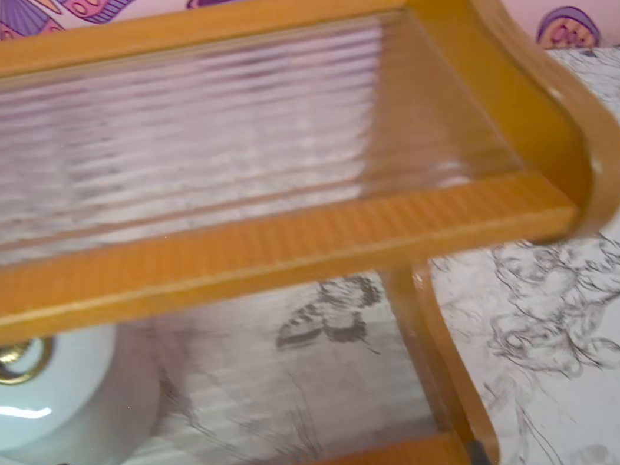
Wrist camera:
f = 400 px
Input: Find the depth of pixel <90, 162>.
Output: 0.139m
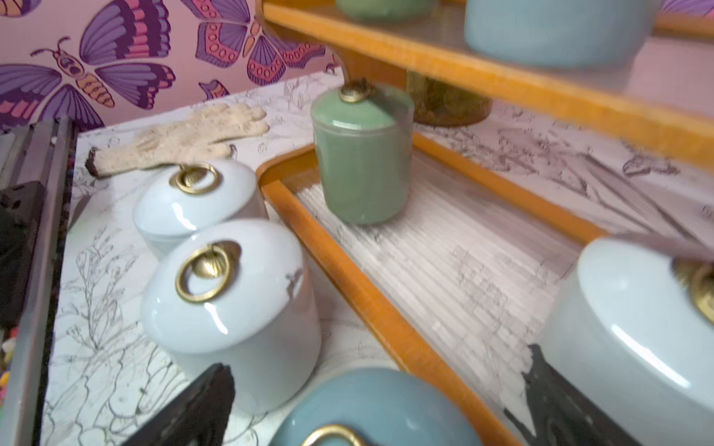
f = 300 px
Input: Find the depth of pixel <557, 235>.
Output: 0.256m
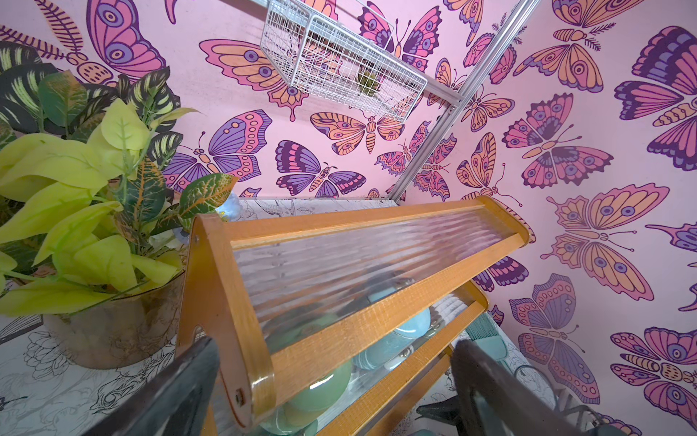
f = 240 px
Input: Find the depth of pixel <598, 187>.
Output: 0.557m
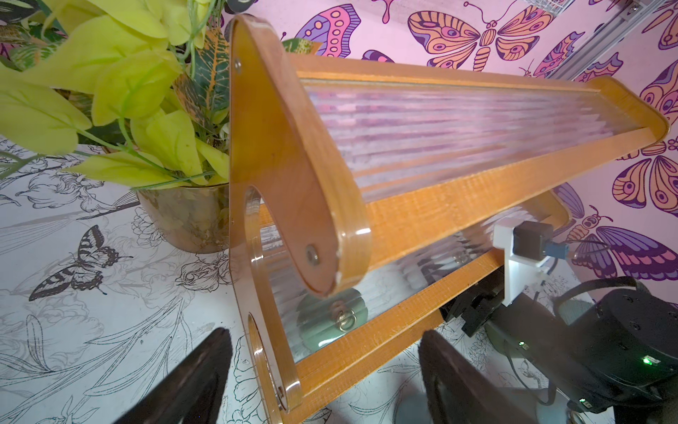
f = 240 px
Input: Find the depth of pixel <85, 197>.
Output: 0.322m
